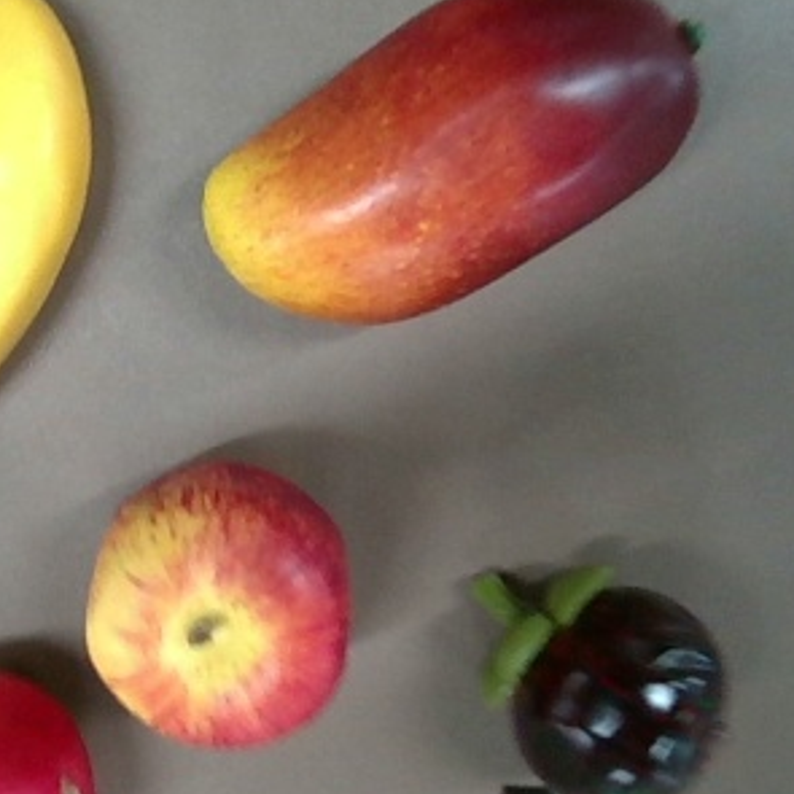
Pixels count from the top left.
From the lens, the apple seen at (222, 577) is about 254 mm away.
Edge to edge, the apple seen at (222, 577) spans 64 mm.
